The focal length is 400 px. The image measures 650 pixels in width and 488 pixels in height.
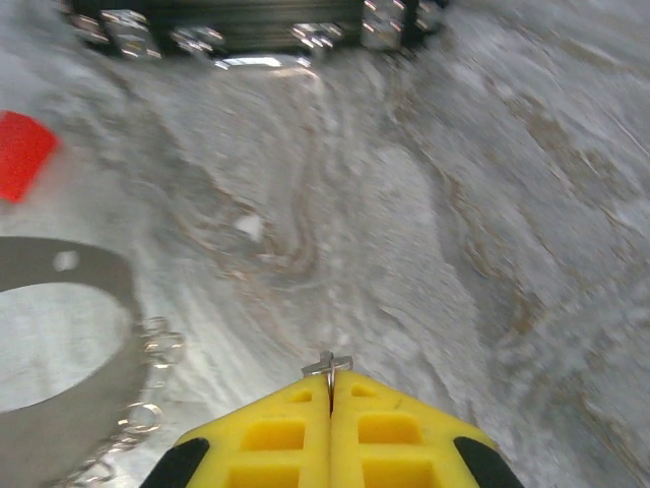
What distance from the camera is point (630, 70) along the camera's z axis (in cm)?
32.9

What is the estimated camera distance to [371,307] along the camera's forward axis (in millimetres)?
269

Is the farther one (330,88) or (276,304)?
(330,88)

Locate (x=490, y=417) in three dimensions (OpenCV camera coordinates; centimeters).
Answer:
(10.1, 10.7, 24.4)

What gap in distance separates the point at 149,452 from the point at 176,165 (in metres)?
0.202

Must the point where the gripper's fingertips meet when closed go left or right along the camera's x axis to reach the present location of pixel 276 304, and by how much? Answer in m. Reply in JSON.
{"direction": "left", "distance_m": 0.035}

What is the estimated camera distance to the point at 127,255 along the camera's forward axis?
0.285 m

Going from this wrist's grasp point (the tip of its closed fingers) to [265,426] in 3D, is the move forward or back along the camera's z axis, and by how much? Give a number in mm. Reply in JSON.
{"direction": "back", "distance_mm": 22}

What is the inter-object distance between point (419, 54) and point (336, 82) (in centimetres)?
7.8

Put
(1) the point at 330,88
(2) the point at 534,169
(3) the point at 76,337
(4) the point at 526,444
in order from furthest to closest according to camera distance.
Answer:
(1) the point at 330,88 > (2) the point at 534,169 > (3) the point at 76,337 > (4) the point at 526,444

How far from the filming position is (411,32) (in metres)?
0.311

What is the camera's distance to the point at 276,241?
0.938 feet

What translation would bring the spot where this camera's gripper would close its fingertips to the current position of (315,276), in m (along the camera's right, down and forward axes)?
(-0.009, -0.013, 0.184)

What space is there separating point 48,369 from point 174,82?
23.9 centimetres

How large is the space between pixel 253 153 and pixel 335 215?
0.274ft

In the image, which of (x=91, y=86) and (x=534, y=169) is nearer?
(x=534, y=169)

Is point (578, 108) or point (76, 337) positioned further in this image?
point (578, 108)

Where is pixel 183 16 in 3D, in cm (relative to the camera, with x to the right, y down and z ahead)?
(-10.7, -17.0, 29.4)

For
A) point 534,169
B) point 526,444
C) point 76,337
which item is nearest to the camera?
point 526,444

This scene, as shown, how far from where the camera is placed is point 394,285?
0.273 meters

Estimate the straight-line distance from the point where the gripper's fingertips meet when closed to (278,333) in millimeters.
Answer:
176

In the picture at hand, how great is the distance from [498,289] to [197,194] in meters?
0.228

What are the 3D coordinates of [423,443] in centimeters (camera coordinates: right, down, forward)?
(1.5, 3.2, 6.3)

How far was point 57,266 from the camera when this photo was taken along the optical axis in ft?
0.929

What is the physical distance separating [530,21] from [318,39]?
7.72 inches

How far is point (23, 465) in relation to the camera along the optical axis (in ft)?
0.791

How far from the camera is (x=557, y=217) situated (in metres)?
0.287
